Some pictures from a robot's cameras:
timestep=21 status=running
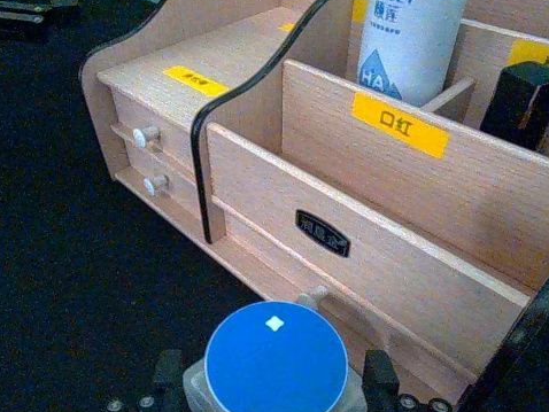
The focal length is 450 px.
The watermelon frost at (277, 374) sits 6.4 inches from the camera.
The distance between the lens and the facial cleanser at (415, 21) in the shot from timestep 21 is 8.0 inches.
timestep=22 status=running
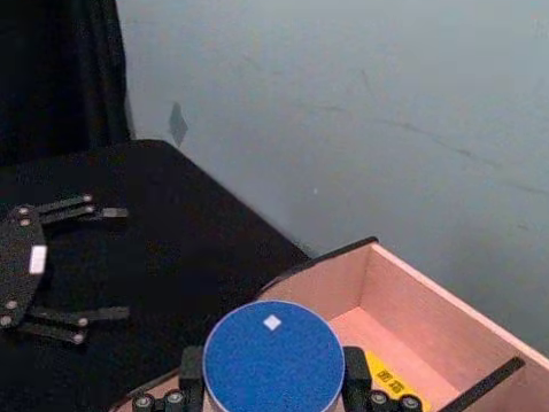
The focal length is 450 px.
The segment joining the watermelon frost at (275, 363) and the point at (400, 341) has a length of 6.8 inches.
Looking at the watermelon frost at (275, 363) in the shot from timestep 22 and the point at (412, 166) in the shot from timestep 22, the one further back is the point at (412, 166) in the shot from timestep 22.
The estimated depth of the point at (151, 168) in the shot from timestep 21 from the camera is 12.2 inches.
